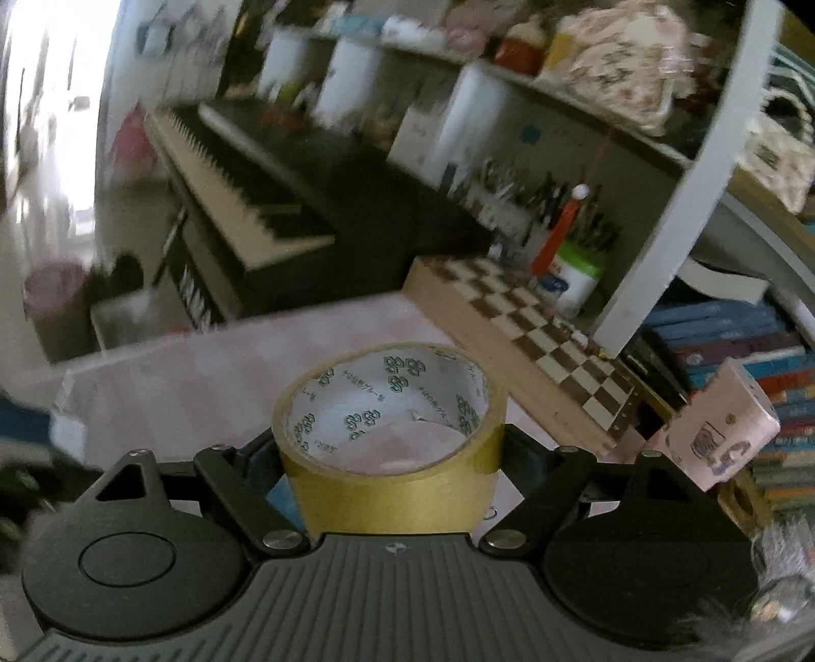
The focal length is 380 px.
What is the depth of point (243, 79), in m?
1.529
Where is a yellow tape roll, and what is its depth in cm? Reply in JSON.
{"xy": [363, 391], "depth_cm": 15.3}
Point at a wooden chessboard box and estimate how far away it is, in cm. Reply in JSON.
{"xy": [578, 396], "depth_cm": 32.4}
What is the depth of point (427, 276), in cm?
41.3
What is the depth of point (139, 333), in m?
1.081
